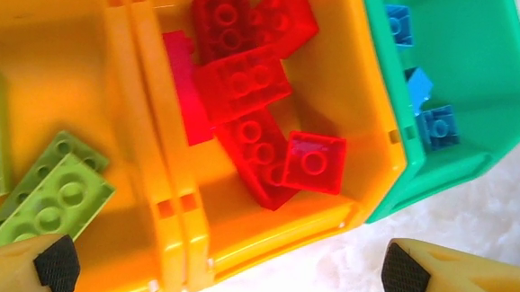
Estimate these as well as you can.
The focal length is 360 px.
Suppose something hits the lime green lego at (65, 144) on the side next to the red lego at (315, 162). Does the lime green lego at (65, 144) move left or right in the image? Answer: Left
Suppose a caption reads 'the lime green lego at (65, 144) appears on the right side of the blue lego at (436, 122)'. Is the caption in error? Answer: Yes
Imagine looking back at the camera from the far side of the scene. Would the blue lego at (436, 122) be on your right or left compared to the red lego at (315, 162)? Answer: Left
